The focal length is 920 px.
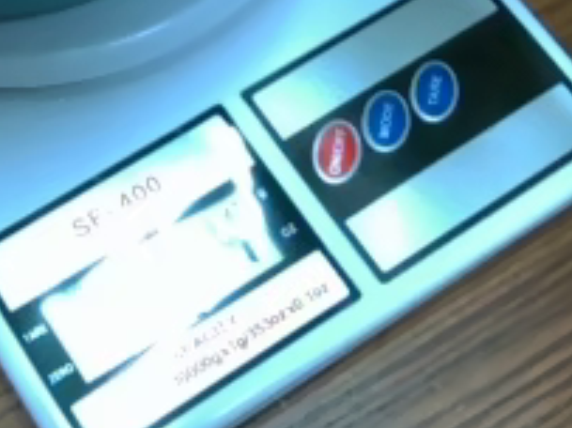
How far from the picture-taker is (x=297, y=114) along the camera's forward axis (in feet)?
0.711

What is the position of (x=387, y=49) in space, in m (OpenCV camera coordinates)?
(0.023, -0.039, 0.226)

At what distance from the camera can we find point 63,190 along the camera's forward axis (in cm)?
20.4

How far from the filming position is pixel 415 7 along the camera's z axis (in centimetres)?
23.1

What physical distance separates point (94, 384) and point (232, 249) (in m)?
0.042

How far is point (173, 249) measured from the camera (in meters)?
0.201

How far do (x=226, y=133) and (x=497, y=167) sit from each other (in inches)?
2.46

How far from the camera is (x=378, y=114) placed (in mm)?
219

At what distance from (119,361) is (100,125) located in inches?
2.20

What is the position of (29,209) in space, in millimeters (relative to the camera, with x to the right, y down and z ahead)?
(-58, -1, 201)

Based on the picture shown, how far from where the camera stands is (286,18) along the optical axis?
8.89 inches

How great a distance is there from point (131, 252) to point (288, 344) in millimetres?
40

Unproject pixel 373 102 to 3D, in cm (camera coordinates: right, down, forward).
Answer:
(1.9, -2.6, 22.0)

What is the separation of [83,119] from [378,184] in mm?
69

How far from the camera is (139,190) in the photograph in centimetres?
20.5

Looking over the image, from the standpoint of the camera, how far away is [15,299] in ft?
0.633

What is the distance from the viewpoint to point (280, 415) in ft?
0.673
